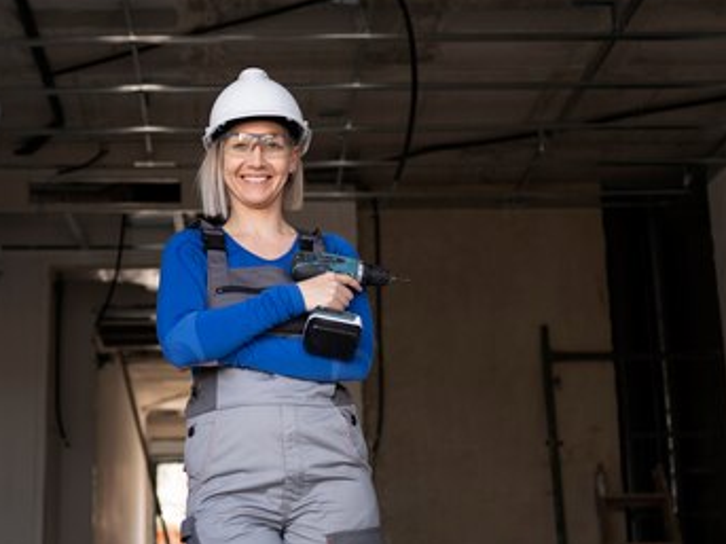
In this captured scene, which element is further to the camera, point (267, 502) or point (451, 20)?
point (451, 20)

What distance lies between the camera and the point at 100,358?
8569 mm

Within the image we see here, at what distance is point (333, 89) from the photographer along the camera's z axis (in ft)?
17.9

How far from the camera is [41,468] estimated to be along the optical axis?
6713 millimetres

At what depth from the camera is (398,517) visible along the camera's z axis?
719cm

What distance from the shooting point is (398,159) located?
6.16m

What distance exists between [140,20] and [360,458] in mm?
3620

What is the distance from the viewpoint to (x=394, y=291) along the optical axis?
7.55 m

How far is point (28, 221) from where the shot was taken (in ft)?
22.4

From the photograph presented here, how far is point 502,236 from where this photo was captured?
7680mm

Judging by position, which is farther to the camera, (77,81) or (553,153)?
(553,153)

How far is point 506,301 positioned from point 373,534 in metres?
5.68

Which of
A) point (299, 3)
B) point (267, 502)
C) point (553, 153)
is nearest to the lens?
point (267, 502)

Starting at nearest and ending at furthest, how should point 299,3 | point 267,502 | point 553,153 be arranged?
point 267,502
point 299,3
point 553,153

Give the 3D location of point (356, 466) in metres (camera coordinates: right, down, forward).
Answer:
(-0.01, 0.32, 2.00)

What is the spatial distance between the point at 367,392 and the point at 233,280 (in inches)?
205

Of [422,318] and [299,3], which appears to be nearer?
[299,3]

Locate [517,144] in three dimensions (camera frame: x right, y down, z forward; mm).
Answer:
(851, -704, 6876)

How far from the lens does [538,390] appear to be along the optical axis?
24.4 ft

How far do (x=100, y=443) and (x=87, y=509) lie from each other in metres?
0.81

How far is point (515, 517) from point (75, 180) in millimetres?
3218

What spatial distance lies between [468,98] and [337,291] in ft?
14.0

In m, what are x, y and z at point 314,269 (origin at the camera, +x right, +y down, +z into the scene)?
(-0.09, 0.00, 2.13)
